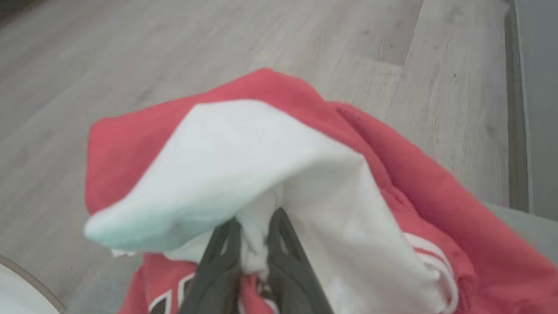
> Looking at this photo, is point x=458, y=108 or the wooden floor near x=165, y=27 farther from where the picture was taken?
the wooden floor near x=165, y=27
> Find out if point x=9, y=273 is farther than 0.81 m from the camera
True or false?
false
